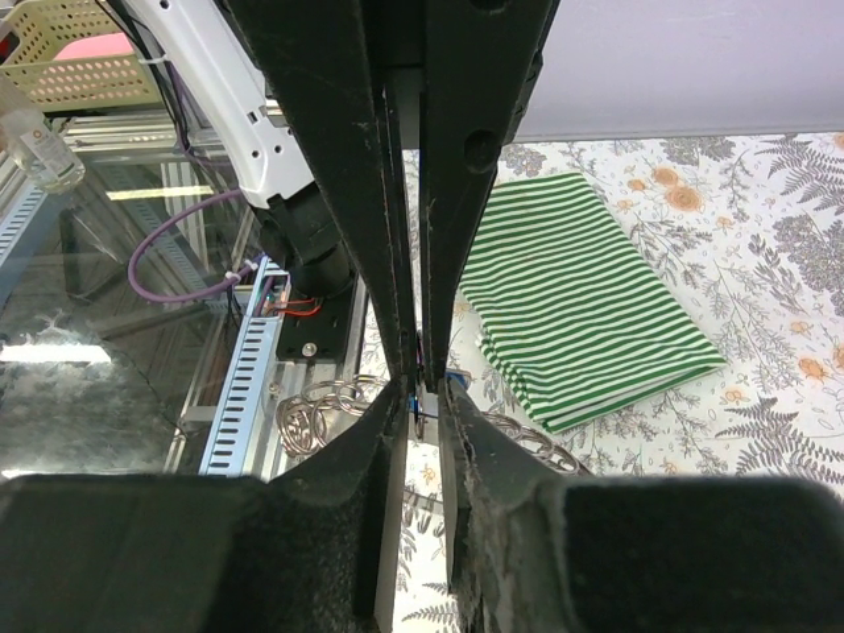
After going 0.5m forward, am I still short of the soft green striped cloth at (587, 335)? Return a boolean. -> False
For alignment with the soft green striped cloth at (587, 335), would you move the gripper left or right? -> Right
